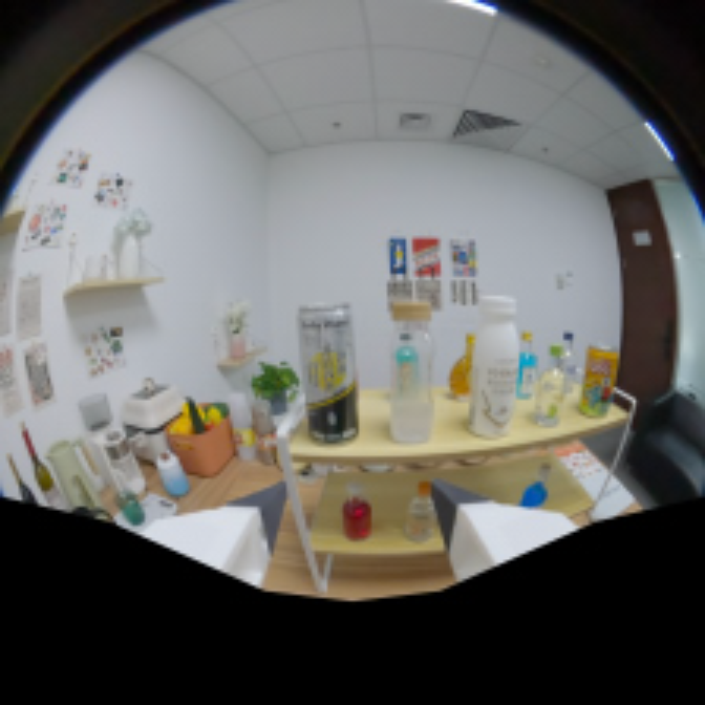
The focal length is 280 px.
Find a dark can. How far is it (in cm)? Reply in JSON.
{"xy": [328, 376], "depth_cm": 25.9}
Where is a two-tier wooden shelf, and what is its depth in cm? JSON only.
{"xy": [457, 445], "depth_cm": 26.0}
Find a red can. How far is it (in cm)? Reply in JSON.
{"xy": [357, 517], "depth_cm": 30.8}
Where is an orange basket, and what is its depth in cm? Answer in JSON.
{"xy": [203, 442], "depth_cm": 64.3}
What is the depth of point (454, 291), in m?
1.956
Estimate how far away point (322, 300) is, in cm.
207.5
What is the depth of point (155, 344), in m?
0.898
